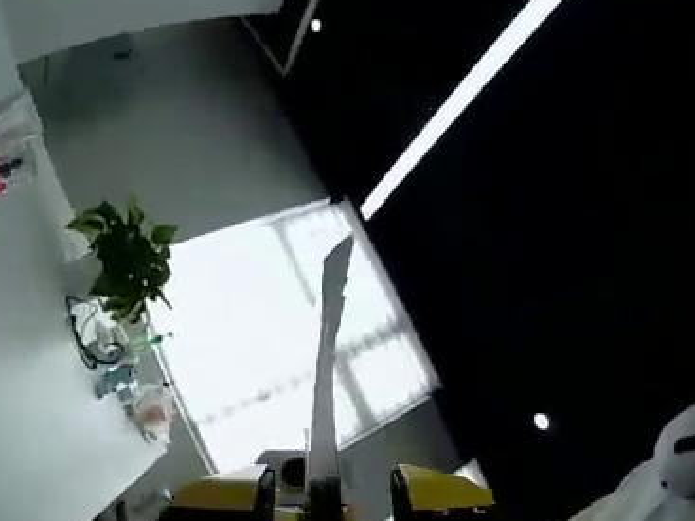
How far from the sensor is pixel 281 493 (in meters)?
0.231

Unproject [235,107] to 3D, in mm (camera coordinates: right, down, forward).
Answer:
(-905, -1277, 3049)

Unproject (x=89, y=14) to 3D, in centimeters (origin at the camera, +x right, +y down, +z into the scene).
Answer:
(-166.4, -167.7, 186.7)

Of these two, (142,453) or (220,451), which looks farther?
(220,451)

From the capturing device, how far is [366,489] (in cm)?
242.3

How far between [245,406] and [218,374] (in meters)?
0.263

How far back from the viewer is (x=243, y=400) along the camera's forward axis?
2347mm

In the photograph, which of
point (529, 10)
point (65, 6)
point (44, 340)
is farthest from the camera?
point (65, 6)

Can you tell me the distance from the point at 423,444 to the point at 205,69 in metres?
3.549

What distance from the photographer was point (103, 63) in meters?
2.639

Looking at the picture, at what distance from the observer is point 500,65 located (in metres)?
1.542

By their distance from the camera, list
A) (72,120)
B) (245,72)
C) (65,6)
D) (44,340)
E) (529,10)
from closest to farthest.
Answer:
(44,340)
(529,10)
(65,6)
(72,120)
(245,72)

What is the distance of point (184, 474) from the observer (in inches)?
78.06

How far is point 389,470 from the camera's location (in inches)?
100.01

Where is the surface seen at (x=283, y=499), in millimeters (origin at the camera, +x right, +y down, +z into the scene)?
(-41, 157, 228)

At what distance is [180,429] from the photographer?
2086 mm

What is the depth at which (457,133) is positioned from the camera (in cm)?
250.1

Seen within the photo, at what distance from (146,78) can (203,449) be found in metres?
2.859

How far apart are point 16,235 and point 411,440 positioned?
9.061ft

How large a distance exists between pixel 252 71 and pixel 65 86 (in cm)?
167.3

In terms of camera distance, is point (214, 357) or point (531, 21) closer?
point (531, 21)

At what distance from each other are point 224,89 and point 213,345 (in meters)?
2.105

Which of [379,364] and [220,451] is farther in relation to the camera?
[379,364]
